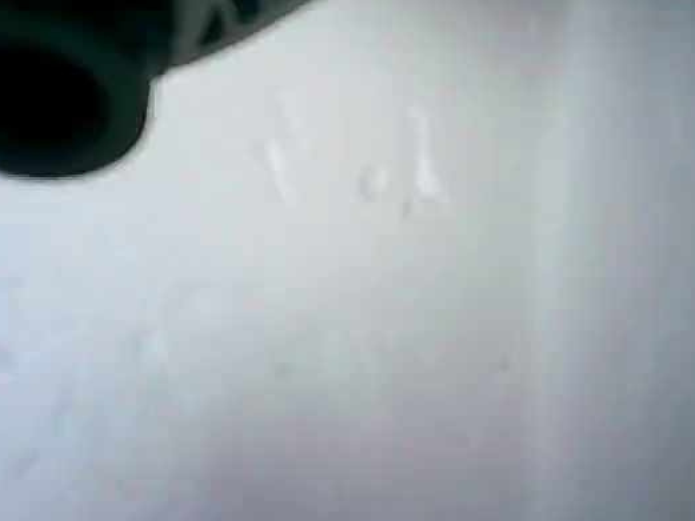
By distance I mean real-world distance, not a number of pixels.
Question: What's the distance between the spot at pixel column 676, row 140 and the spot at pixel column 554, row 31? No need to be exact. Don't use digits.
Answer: six centimetres

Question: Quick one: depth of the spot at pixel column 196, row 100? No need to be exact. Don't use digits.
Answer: twenty-two centimetres

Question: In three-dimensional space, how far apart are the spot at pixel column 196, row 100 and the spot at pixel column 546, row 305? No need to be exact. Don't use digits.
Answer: fifteen centimetres

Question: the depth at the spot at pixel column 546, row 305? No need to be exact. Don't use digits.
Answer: twenty-four centimetres

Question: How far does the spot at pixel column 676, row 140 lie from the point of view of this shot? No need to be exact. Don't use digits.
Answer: twenty-three centimetres

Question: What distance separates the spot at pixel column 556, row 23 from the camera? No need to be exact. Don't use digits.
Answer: twenty-two centimetres

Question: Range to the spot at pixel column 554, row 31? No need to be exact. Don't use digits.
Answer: twenty-two centimetres

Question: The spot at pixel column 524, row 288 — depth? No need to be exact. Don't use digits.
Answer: twenty-four centimetres

